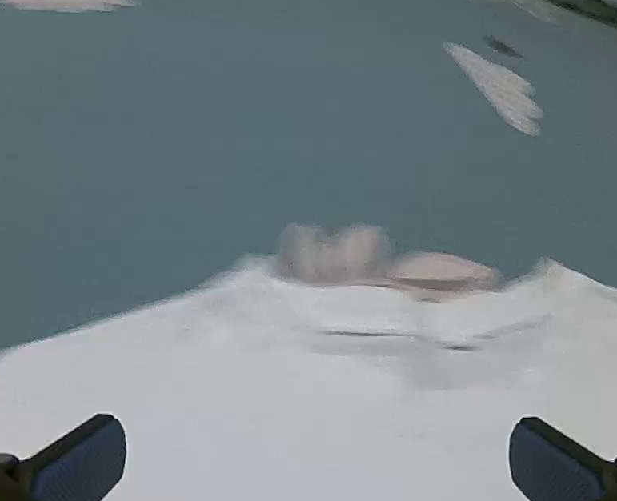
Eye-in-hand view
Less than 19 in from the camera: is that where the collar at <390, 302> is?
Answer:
yes
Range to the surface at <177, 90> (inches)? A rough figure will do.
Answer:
roughly 15 in
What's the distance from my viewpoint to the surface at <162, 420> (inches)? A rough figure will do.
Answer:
roughly 8 in
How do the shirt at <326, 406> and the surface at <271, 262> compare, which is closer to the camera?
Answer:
the shirt at <326, 406>
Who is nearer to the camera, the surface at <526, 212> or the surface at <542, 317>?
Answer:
the surface at <542, 317>
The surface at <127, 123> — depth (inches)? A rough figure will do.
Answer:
roughly 13 in
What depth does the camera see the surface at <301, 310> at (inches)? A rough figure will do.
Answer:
roughly 10 in
